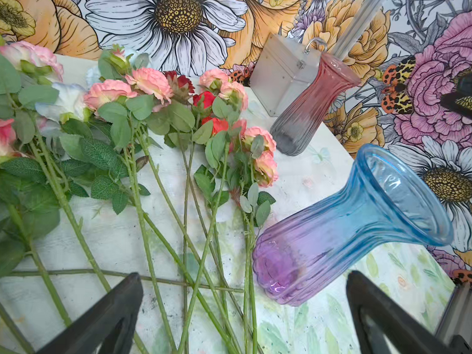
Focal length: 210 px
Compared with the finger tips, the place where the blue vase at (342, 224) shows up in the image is higher.
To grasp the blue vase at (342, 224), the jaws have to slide right.
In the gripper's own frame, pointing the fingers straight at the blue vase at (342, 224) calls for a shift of 0.09 metres right and 0.05 metres down.
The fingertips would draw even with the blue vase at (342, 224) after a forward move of 0.10 metres.
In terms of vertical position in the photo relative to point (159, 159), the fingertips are further down.
